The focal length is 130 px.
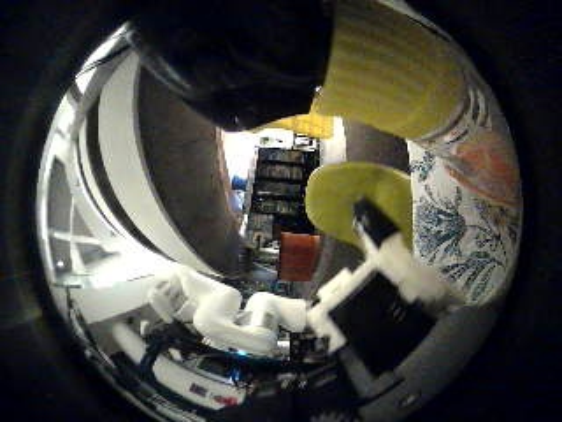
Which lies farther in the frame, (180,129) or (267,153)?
(267,153)

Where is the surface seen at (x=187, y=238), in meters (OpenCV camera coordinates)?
(-1.485, 0.479, 1.838)

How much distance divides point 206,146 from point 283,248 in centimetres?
243.9

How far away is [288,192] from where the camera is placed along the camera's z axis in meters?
3.839

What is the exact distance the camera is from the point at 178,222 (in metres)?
1.620

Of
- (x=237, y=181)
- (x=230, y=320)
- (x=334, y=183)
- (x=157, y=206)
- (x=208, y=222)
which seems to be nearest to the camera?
(x=230, y=320)

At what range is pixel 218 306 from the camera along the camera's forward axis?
9.84 inches

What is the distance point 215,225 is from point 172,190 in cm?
139.3

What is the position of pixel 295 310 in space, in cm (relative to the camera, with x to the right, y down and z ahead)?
(4.0, 26.2, 29.0)

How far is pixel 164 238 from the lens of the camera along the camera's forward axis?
177.3cm

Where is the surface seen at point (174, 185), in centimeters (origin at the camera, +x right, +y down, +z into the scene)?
(-138.1, -29.8, 145.3)

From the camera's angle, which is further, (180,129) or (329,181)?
(180,129)

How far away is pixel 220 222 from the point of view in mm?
2902

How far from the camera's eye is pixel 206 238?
239.4 centimetres

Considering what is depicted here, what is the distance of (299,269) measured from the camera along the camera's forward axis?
2.854 meters

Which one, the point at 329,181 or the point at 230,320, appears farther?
the point at 329,181

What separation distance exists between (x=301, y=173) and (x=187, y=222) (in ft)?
10.214

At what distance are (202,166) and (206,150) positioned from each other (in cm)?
27.9

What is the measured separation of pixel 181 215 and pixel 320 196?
6.302 ft

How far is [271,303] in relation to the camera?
301 millimetres

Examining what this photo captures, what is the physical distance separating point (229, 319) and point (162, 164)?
1.730 m

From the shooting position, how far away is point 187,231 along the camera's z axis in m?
1.830

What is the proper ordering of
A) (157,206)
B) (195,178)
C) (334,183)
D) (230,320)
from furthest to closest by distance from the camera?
(195,178), (157,206), (334,183), (230,320)
